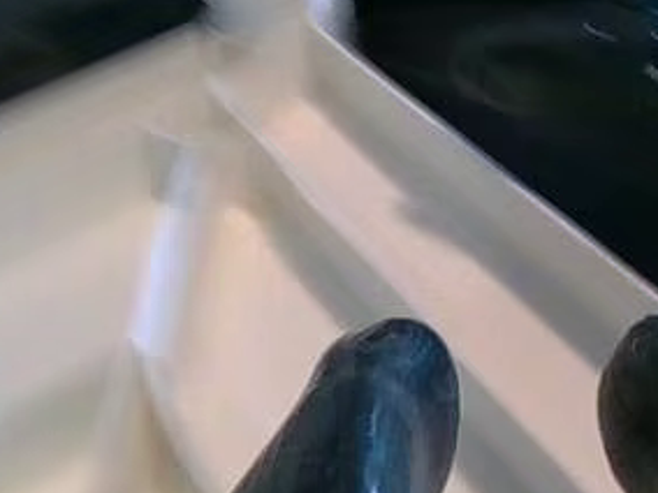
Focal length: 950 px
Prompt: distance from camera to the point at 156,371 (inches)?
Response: About 11.5 in

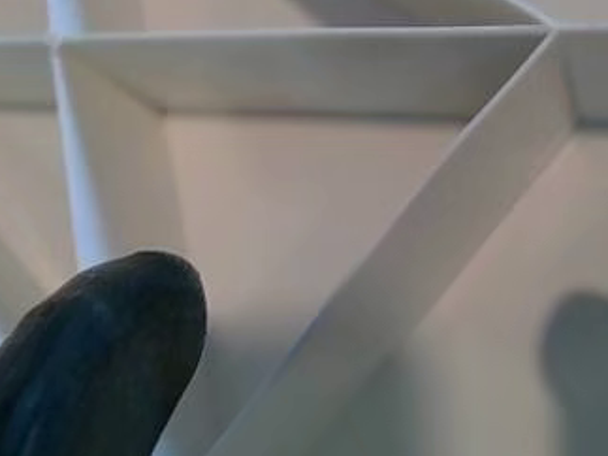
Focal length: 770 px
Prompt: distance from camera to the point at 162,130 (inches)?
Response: About 6.2 in

